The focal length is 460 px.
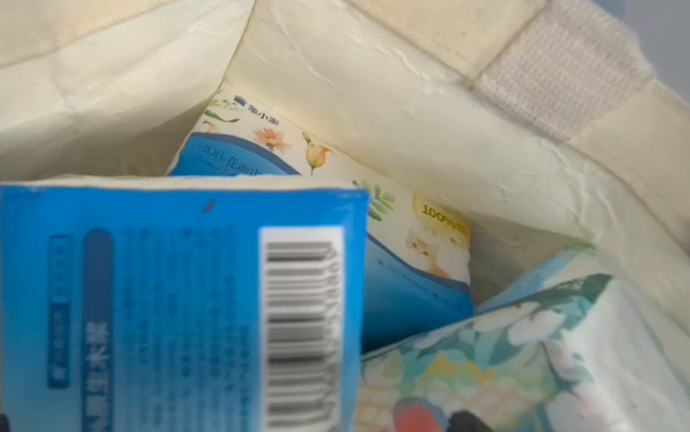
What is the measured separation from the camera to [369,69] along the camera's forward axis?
165 mm

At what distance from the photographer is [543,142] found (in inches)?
6.87

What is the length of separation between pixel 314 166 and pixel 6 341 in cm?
13.0

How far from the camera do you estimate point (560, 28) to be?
0.495 feet

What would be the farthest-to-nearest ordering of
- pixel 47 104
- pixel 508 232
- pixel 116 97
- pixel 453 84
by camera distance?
pixel 508 232 > pixel 453 84 > pixel 116 97 > pixel 47 104

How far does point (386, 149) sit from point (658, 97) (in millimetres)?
82

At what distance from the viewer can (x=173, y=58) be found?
0.485 feet

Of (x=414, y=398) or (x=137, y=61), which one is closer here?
(x=137, y=61)

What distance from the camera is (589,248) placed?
0.638ft

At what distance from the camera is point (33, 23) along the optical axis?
9.2cm

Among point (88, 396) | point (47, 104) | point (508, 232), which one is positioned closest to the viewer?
point (88, 396)

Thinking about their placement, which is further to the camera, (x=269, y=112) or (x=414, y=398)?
(x=269, y=112)

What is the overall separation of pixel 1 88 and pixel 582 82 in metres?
0.169

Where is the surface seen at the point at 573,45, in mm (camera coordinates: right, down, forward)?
(65, -48, 153)

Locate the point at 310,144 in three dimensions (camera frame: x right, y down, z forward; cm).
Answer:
(-1.6, -2.9, 19.4)

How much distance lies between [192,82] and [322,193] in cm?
10.0

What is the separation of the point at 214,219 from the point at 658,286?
0.170 metres

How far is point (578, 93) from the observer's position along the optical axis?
0.162 metres

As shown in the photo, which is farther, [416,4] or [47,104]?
[416,4]

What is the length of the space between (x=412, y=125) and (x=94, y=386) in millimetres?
135

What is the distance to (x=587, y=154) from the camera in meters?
0.175

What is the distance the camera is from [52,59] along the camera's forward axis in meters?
0.105

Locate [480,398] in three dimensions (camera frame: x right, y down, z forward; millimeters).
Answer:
(36, 48, 151)
